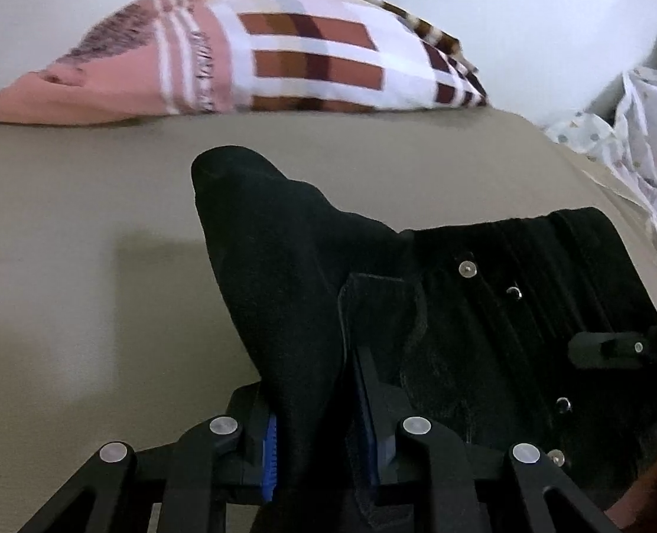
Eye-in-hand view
The 3D distance between the spot at pixel (408,129) and the spot at pixel (399,173) comes to 110 mm.
Along the optical axis, the spot at pixel (416,69) is offset behind the spot at pixel (247,226) by 305 mm.
Weighing the spot at pixel (185,410) against the spot at pixel (399,173) for camera distance, the nearer is the spot at pixel (185,410).
In the real scene, the spot at pixel (416,69) and the spot at pixel (185,410) are separated by 471 mm, point to point.
The spot at pixel (57,206) appears at a camera distance of 242 mm.
Of the spot at pixel (13,184) and the spot at pixel (408,129), the one farther from the camera is the spot at pixel (408,129).
